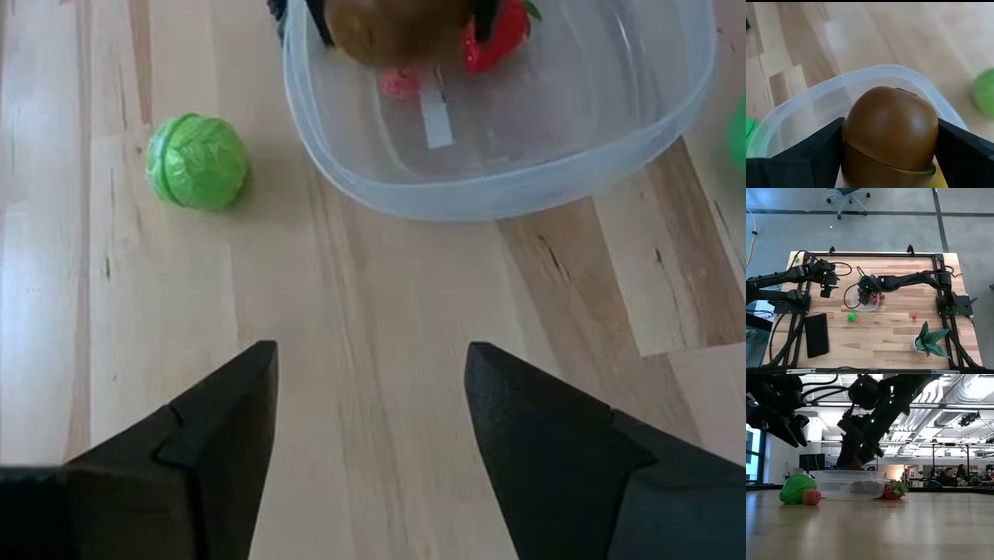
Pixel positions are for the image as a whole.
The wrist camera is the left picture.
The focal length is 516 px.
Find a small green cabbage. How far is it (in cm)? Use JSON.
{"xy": [197, 160], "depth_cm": 25.0}
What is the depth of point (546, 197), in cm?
21.3
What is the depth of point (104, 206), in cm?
30.0
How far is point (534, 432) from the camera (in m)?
0.078
